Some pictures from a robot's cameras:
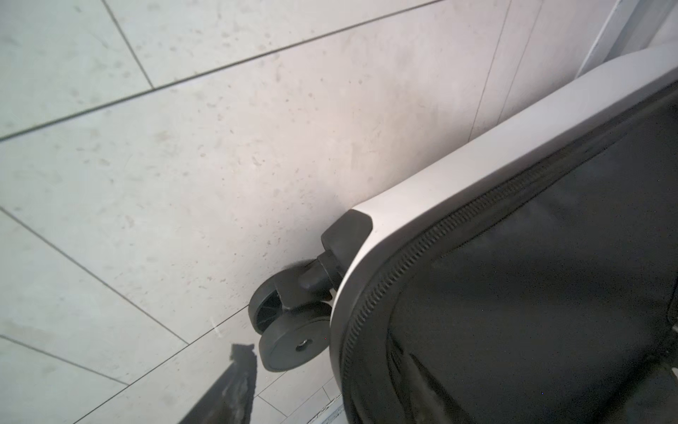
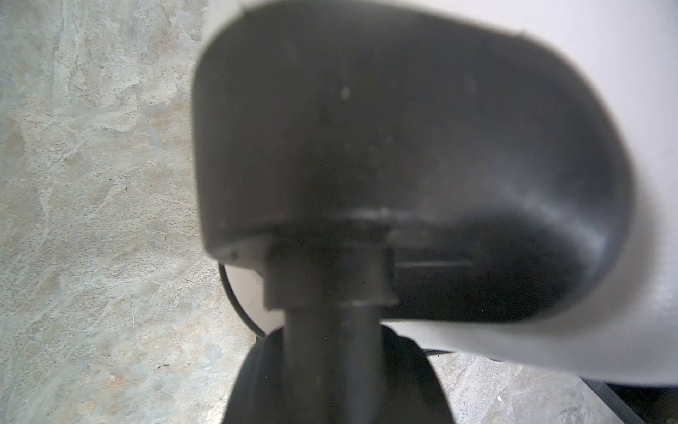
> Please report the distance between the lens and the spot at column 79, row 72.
9.3in
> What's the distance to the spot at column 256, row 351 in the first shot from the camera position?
8.4in
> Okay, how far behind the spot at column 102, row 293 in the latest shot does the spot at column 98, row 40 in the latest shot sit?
1.3in
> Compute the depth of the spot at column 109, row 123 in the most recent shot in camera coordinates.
9.2in
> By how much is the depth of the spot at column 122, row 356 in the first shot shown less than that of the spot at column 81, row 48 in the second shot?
3.1in
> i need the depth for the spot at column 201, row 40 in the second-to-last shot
3.9in
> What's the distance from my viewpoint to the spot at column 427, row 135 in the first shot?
8.1in
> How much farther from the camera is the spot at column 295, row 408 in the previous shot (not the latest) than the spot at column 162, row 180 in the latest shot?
3.5in
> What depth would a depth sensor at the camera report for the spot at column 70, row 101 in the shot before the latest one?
3.5in
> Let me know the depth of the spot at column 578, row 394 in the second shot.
12.5in
